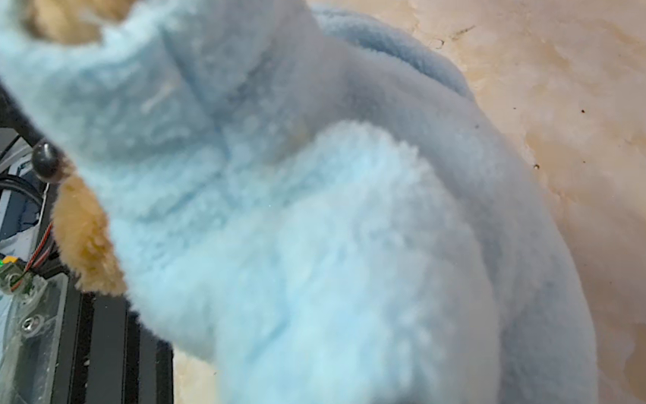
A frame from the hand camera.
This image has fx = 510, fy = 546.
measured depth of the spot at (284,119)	6.5cm
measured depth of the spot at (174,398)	30.4cm
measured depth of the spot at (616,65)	32.1cm
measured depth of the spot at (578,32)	35.1cm
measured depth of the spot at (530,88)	33.5cm
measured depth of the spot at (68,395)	32.4cm
